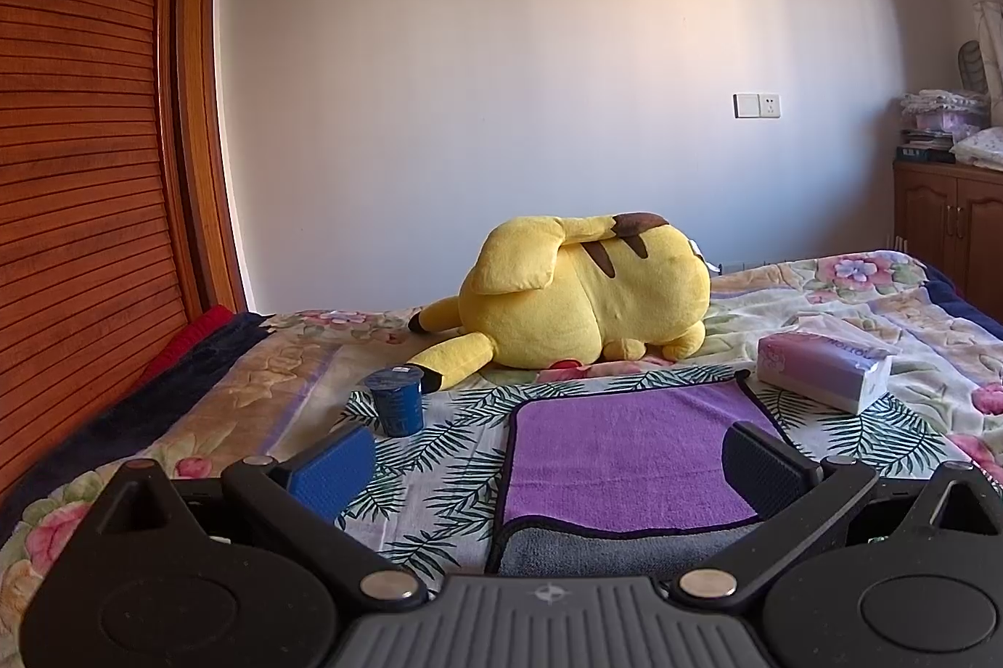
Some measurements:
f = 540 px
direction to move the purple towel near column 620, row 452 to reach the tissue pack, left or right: right
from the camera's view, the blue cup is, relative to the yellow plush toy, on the left.
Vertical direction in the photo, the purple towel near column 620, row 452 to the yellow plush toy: up.
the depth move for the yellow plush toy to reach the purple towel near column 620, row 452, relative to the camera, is closer
